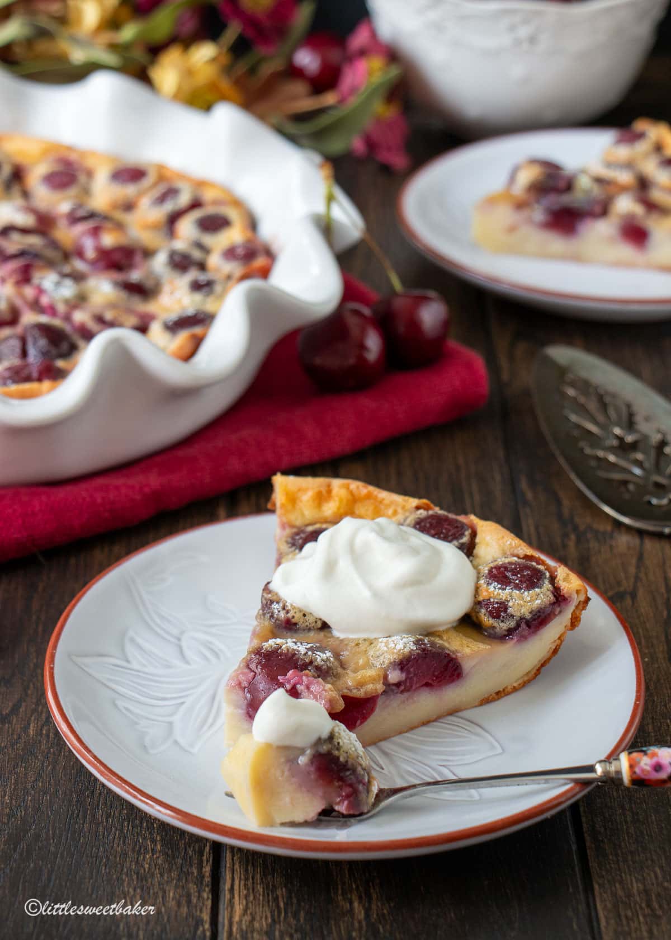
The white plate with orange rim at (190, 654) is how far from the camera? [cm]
50.1 cm
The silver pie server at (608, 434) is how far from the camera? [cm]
61.3 cm
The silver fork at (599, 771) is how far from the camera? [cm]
43.3 cm
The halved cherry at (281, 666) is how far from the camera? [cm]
46.7 cm
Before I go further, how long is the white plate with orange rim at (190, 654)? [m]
0.171 m
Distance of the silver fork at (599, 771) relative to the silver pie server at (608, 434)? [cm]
20.6 cm
